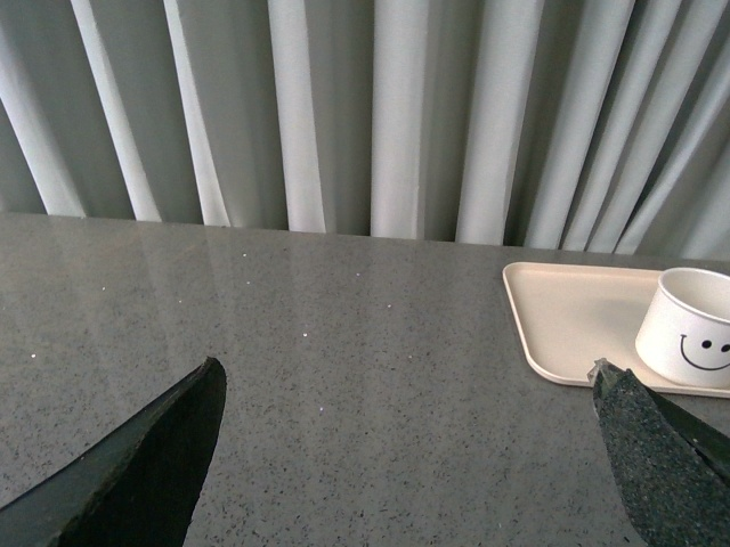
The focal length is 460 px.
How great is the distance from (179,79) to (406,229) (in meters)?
0.368

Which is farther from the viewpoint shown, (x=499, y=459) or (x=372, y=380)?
(x=372, y=380)

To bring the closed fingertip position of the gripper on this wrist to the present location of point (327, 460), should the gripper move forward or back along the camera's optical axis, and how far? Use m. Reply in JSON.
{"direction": "forward", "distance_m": 0.254}

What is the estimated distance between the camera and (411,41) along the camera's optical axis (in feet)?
1.740

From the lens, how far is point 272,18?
536mm

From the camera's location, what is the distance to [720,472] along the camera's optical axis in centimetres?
6.7

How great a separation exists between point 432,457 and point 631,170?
472 millimetres

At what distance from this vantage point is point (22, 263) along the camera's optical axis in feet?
2.048

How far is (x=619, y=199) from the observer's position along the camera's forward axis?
0.618 metres

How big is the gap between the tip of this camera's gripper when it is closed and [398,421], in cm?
30.6

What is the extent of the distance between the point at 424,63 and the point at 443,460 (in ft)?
1.460

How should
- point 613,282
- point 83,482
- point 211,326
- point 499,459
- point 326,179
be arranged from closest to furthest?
point 83,482
point 499,459
point 211,326
point 613,282
point 326,179

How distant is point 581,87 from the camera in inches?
21.40

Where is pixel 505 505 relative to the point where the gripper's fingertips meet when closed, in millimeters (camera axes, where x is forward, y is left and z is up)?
(223, -93, -141)

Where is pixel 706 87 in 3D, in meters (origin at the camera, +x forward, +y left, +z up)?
(0.533, -0.405, 0.229)

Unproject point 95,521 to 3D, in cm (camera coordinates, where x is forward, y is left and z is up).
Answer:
(6.0, 3.5, -3.2)

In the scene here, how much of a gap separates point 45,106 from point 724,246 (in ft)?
3.274

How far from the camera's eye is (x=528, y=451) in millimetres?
364

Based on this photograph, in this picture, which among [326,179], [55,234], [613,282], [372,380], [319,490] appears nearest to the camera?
[319,490]

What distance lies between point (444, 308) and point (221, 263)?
1.012ft

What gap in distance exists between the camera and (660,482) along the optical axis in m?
0.078

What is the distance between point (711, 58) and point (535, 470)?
509 mm

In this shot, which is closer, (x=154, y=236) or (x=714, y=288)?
(x=714, y=288)

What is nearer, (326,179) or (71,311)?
(71,311)

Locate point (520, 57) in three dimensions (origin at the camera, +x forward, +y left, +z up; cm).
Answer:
(53.1, -18.4, 26.2)

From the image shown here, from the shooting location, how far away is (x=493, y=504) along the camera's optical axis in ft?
1.069

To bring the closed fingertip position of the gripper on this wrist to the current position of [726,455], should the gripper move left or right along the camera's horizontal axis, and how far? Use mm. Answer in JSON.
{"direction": "right", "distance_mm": 47}
